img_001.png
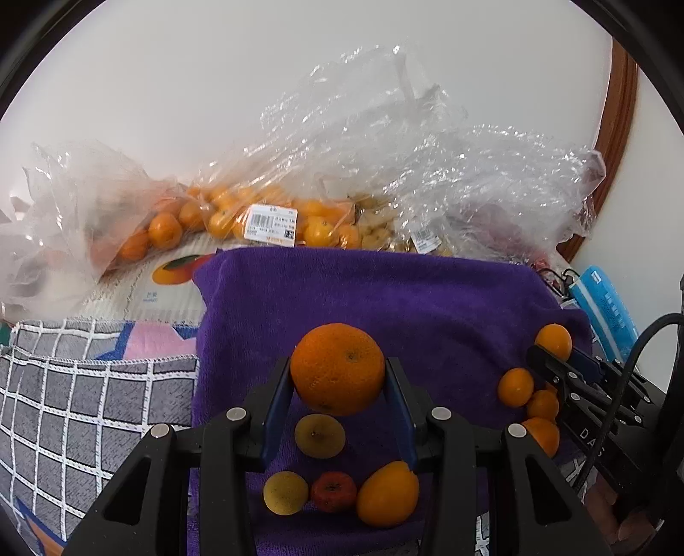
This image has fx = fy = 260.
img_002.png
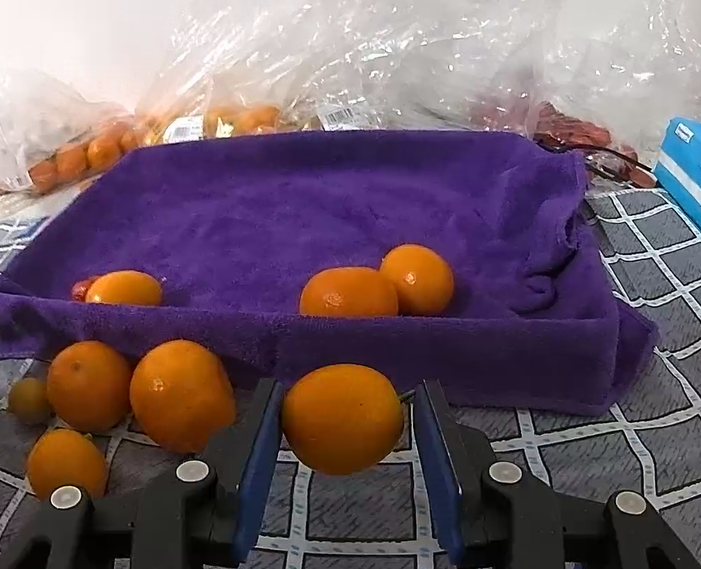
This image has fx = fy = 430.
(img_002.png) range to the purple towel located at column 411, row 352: 15.4 centimeters
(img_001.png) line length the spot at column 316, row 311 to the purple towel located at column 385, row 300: 6.2 centimeters
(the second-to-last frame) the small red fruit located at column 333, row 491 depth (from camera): 10.6 centimeters
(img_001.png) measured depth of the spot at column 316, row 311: 20.5 centimeters
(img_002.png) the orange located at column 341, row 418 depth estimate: 10.2 centimeters
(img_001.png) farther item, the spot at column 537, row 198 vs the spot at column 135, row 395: the spot at column 537, row 198
